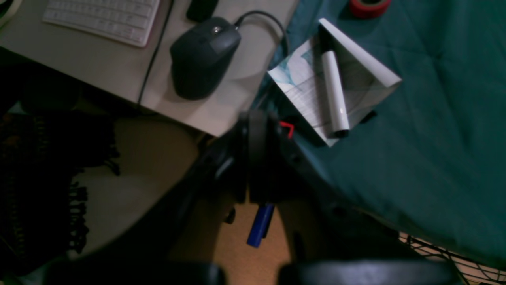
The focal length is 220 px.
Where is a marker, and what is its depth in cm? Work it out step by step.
Pixel: (333, 94)
Endpoints: (326, 29), (342, 137)
Size in pixels = √((342 - 326)² + (137 - 29)²) = 109 px
Actual size ≈ 13.1 cm
Distance from the camera = focal length × actual size / size in pixels = 220 × 13.1 / 109 = 26.4 cm
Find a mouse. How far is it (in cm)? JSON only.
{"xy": [203, 56], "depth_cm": 26.5}
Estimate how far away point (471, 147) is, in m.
0.216
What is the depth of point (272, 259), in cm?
100.1
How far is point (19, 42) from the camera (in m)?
0.448
